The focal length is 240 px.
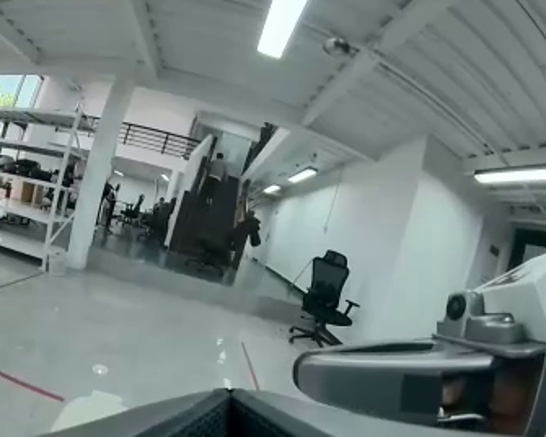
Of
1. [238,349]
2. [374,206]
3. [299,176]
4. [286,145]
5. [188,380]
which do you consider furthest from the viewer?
[299,176]

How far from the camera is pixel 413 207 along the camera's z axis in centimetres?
274.6

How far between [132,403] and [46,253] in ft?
7.326

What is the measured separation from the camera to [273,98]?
10.664ft

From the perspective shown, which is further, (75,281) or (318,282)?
(318,282)

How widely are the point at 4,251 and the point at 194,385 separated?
307.9cm

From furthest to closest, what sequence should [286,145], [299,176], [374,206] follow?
[299,176]
[286,145]
[374,206]

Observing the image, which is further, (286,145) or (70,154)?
(286,145)

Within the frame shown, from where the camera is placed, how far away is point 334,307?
294.4 cm

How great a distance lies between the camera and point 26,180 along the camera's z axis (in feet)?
6.513

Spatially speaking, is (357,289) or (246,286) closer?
(357,289)

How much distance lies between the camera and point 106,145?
2.683 metres

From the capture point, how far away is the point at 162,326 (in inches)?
74.10

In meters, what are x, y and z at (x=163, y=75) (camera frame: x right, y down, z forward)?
(-1.328, -1.936, 2.921)

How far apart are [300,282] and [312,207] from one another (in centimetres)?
159.6

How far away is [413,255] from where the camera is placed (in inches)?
107.49

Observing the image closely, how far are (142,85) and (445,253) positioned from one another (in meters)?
4.407

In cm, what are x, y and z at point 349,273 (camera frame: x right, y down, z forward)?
(108.4, 73.2, 338.8)

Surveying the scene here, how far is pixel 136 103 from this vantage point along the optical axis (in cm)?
695.8

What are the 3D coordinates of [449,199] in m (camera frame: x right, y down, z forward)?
(2.200, -0.311, 2.917)

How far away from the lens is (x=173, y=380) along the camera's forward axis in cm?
121.7

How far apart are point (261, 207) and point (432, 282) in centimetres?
436.8

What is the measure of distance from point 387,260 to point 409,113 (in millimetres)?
1669
